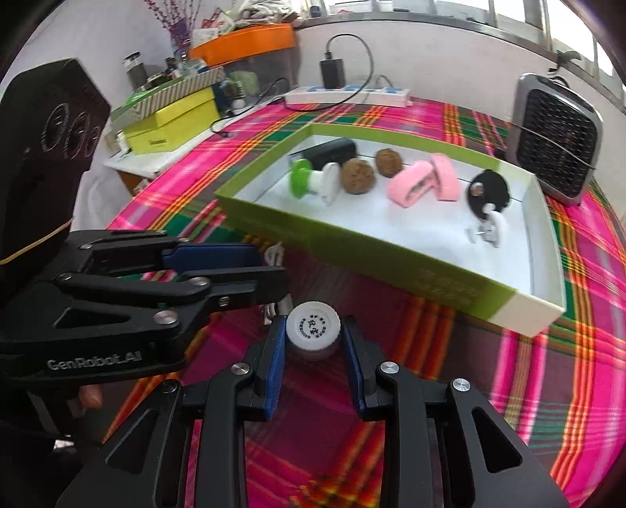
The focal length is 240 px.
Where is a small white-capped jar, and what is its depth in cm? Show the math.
Pixel: (313, 326)
Edge pixels: (308, 360), (317, 301)
Apparent span = √((317 - 308)² + (360 - 301)²) = 60 px
Physical span ≈ 3.0 cm
Depth = focal length × physical span / apparent span = 240 × 3.0 / 60 = 12.0 cm
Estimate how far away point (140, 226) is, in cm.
23.6
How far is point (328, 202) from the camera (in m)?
0.184
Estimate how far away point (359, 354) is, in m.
0.085
